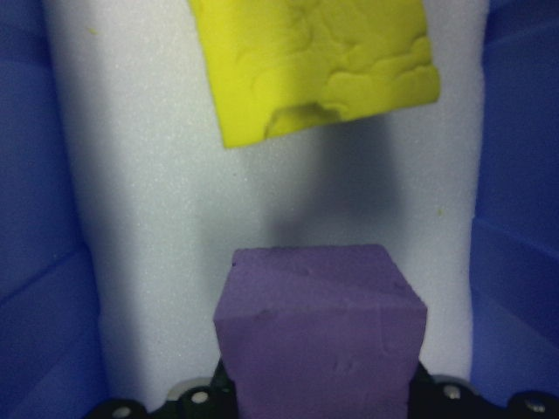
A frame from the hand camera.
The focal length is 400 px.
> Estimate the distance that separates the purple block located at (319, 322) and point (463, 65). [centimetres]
about 13 cm
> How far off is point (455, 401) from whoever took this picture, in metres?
about 0.11 m
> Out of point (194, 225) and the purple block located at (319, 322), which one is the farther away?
point (194, 225)
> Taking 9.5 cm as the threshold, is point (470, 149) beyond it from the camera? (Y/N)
Y
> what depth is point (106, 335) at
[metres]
about 0.21 m
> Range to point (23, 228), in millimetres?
about 150 mm
